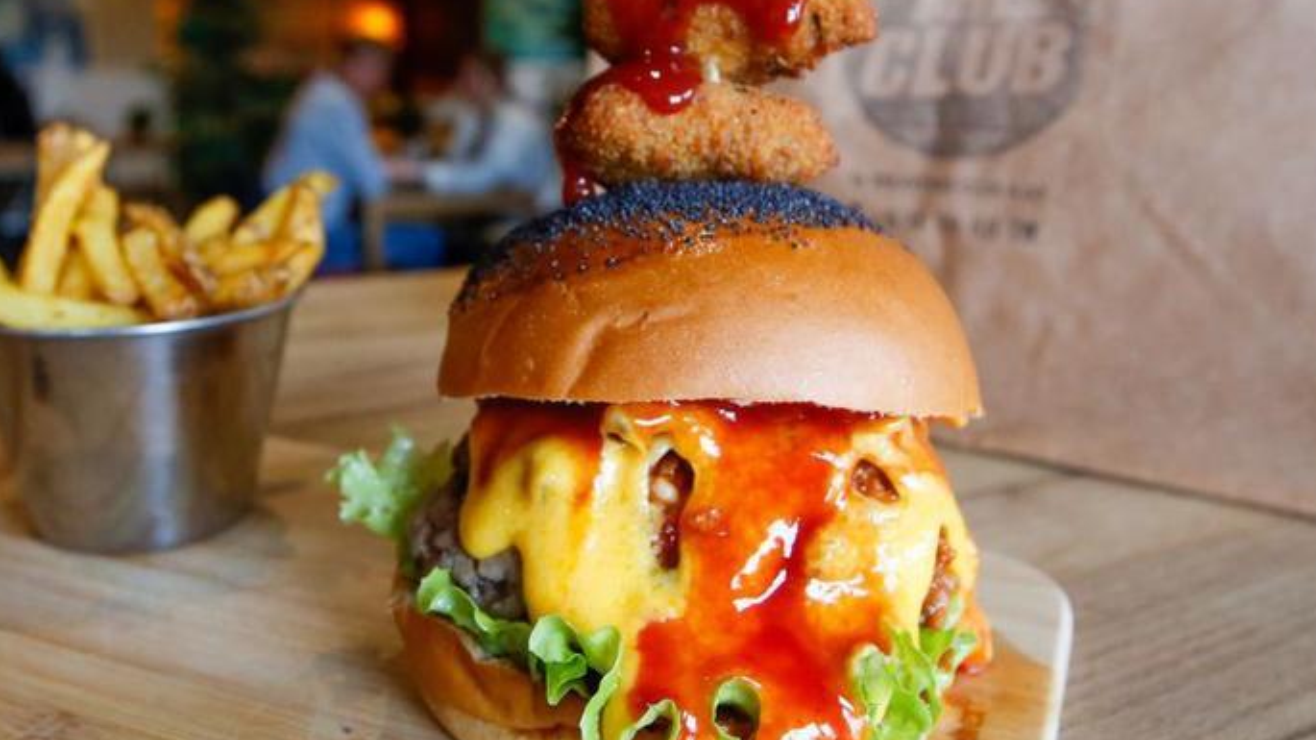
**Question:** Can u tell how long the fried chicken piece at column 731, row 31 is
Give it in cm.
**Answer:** 6.1 cm

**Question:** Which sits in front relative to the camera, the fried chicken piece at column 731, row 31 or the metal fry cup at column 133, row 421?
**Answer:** the fried chicken piece

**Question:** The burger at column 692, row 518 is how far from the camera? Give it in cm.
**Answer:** 29.0 cm

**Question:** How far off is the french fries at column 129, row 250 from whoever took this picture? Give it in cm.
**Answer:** 37.6 cm

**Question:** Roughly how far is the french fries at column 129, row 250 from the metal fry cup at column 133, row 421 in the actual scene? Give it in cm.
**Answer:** 4.2 cm

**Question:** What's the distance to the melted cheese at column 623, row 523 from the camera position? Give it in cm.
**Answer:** 29.2 cm

